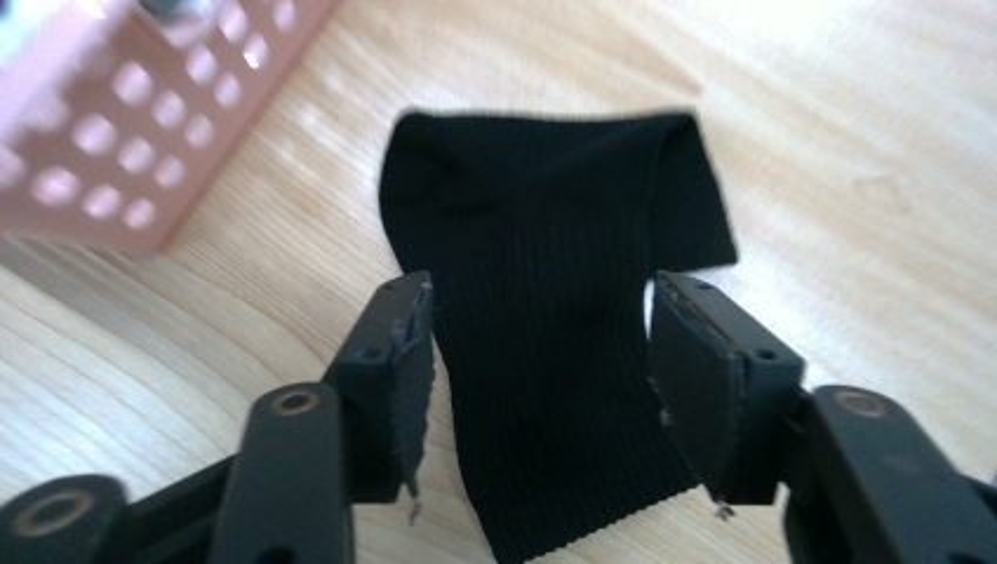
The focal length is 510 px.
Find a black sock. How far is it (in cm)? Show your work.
Location: (553, 339)
Edges: (523, 119), (645, 507)
Apparent span = sqrt((645 - 523)^2 + (507 - 119)^2) = 407 px
True span: about 13.6 cm
Depth = focal length * true span / apparent span = 510 * 13.6 / 407 = 17.0 cm
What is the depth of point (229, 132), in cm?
16.7
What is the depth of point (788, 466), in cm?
7.0
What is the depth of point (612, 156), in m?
0.172
